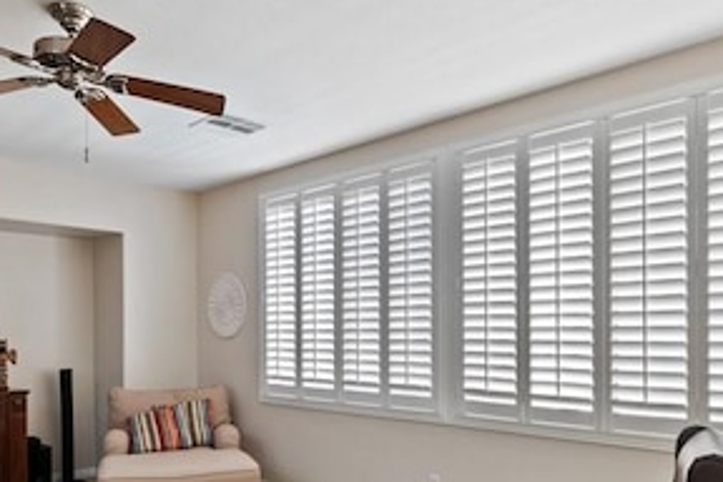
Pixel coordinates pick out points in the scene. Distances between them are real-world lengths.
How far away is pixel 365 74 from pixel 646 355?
1.92 m

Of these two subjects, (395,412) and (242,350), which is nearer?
(395,412)

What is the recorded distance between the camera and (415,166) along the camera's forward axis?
4402mm

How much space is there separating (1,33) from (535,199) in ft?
8.66

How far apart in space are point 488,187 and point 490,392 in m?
1.17

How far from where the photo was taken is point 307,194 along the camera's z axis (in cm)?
508

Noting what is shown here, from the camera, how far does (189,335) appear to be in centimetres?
591

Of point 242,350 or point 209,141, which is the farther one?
point 242,350

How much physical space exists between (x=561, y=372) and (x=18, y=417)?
3.76 meters

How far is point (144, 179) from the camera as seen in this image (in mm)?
5507

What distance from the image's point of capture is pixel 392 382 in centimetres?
435

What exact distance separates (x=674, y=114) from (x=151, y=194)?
4.02 metres

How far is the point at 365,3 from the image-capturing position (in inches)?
110

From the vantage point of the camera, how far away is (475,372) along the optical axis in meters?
3.91

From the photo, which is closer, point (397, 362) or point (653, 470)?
point (653, 470)

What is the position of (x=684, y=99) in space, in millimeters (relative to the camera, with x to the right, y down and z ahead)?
(1455, -614, 3279)

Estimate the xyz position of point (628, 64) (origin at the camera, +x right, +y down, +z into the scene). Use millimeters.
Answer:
(1273, -817, 3481)

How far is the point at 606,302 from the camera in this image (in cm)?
339

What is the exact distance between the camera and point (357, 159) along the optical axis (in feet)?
15.7

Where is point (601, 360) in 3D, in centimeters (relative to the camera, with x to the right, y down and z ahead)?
(118, 61, 337)

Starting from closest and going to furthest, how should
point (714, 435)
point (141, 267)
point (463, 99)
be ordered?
point (714, 435), point (463, 99), point (141, 267)

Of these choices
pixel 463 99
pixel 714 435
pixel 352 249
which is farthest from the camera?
pixel 352 249

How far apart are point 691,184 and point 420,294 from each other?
1649mm
